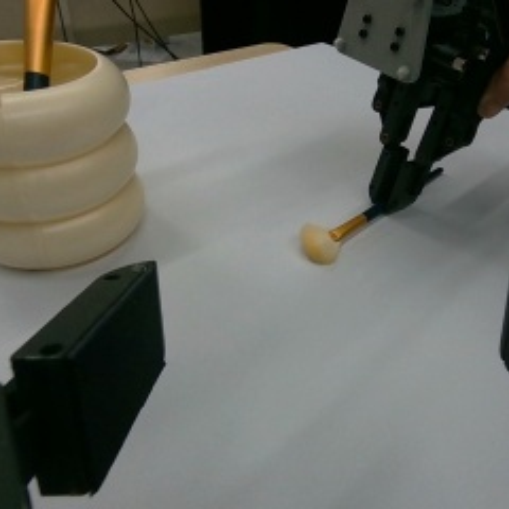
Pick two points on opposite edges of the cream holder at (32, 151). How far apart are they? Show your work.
True size ≈ 12.7 cm
Edge pixels: (3, 42), (39, 268)
Size in pixels = √((39 − 3)² + (268 − 42)²) = 229 px
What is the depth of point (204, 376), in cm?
21.4
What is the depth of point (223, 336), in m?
0.234
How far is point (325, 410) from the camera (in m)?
0.206
